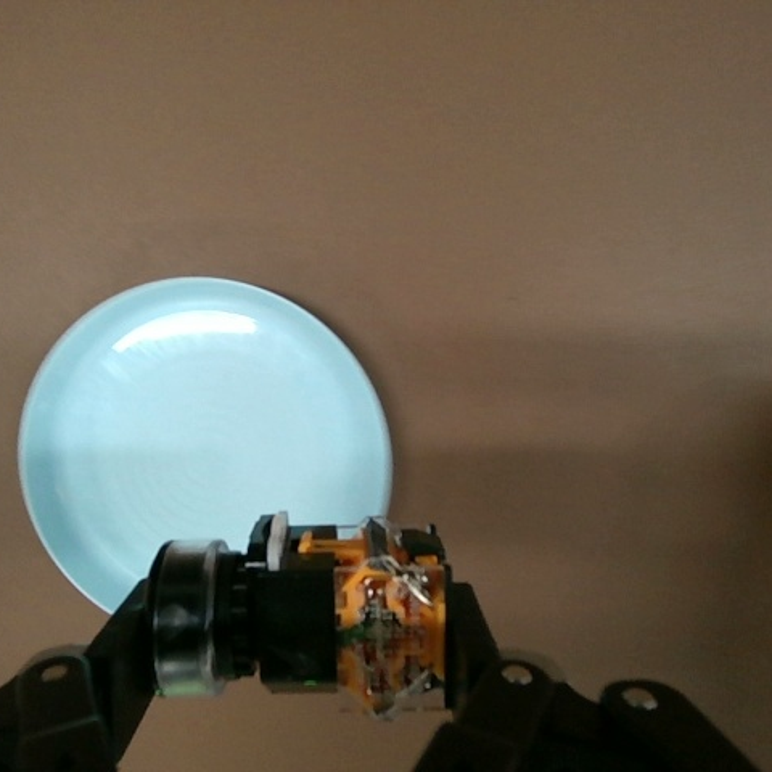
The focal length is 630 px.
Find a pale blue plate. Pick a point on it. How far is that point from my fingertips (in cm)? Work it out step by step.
Where the fingertips would meet: pixel (303, 628), depth ≈ 16.4 cm
Pale blue plate: pixel (200, 409), depth ≈ 31.9 cm
Forward = object depth - fingertip depth = 31.9 - 16.4 = 15.5 cm
Right of the fingertips ≈ -6.3 cm
Down from the fingertips ≈ -5.4 cm
Straight-line distance = √(forward² + right² + down²) = √(15.5² + (-6.3)² + (-5.4)²) = 17.6 cm
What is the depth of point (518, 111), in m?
0.304
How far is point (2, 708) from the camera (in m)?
0.108
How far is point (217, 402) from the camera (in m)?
0.319
